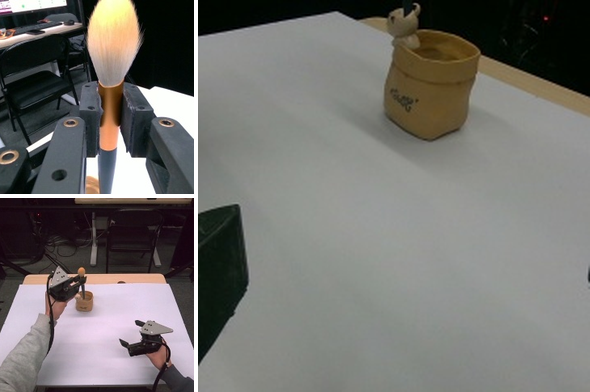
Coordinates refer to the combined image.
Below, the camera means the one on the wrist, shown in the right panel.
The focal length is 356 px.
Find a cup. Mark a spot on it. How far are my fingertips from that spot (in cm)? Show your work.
Where the fingertips would meet: pixel (414, 222), depth: about 11.2 cm
Cup: pixel (430, 80), depth: about 29.3 cm
Ahead = object depth - fingertip depth = 29.3 - 11.2 = 18.1 cm
Right of the fingertips: about 2.8 cm
Down from the fingertips: about -10.4 cm
Distance = sqrt(ahead^2 + right^2 + down^2) = sqrt(18.1^2 + 2.8^2 + (-10.4)^2) = 21.1 cm
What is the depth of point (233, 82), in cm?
40.7
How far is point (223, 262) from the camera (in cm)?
7.9
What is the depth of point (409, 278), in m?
0.220
